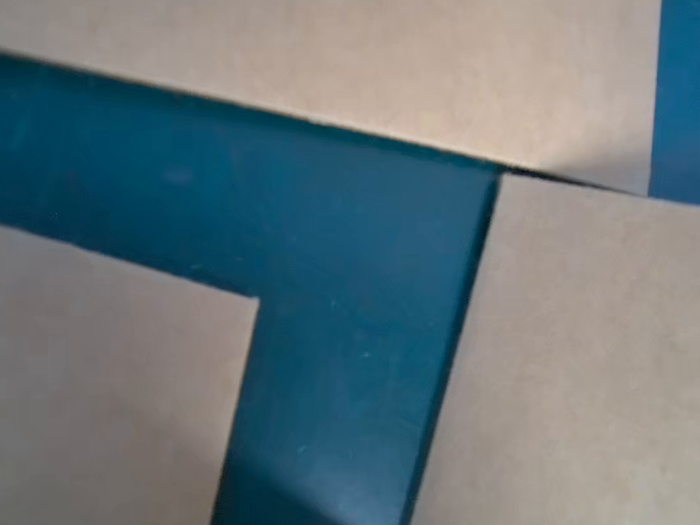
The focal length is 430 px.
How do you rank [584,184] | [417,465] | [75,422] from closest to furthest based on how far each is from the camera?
[75,422] < [417,465] < [584,184]

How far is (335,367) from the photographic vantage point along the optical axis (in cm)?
8.2

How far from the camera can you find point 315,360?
8.1cm

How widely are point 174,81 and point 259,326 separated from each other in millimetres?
39

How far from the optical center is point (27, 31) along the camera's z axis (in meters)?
0.07

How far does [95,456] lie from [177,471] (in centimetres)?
1.2

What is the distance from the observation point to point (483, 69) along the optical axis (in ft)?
0.33

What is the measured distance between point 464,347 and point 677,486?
44mm

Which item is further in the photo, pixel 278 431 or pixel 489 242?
pixel 489 242

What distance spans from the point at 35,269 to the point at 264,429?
42mm

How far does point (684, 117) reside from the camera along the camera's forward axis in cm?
13.1

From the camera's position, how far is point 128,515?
0.215 ft

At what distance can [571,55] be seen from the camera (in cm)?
11.3

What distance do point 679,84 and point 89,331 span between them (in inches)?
6.28

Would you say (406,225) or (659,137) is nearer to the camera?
(406,225)

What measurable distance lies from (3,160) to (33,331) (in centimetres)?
2.3

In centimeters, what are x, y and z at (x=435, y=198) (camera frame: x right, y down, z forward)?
(1.8, -1.2, 9.5)

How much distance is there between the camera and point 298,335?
8.0 cm

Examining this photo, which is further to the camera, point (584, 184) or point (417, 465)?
point (584, 184)

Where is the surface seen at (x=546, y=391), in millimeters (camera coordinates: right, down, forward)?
(39, 24, 82)

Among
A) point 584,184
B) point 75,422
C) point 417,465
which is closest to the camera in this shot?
point 75,422

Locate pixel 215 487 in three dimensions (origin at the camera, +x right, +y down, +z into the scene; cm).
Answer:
(-2.3, 3.6, 7.1)

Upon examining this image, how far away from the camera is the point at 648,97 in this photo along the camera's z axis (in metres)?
0.12
